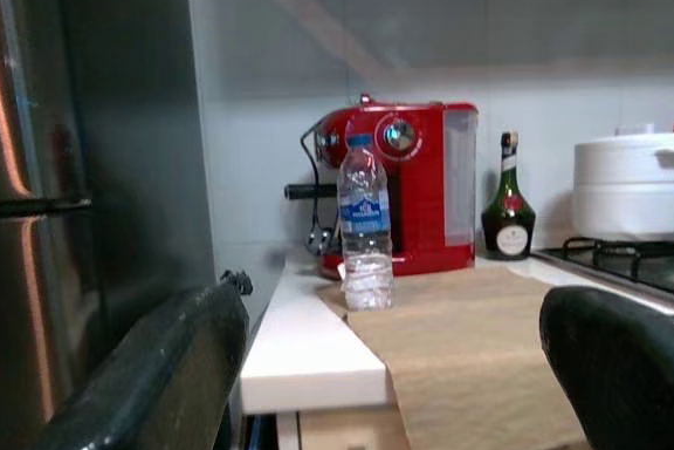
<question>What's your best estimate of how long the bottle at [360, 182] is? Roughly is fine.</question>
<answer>207 mm</answer>
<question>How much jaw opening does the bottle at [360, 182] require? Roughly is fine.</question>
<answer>60 mm</answer>
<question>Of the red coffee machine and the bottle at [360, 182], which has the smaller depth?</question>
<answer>the bottle</answer>
